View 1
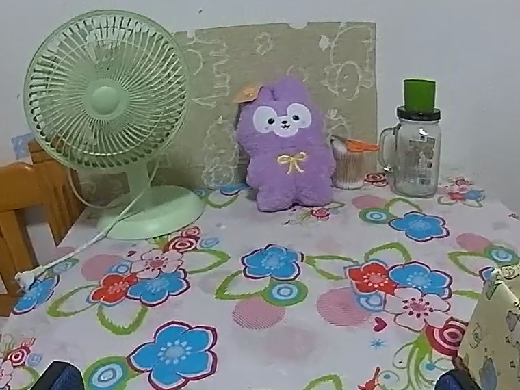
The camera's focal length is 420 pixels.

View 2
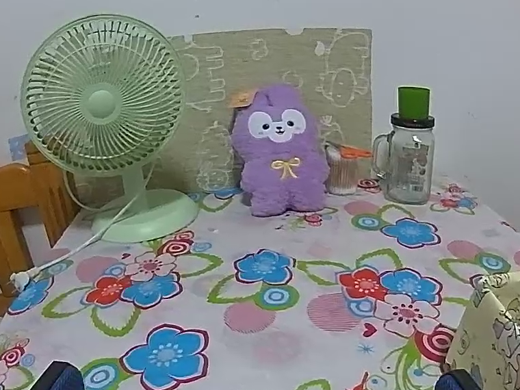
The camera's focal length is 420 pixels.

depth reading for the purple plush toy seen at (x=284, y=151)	636mm
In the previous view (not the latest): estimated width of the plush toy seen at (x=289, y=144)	136mm
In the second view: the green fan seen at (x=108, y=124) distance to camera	487mm
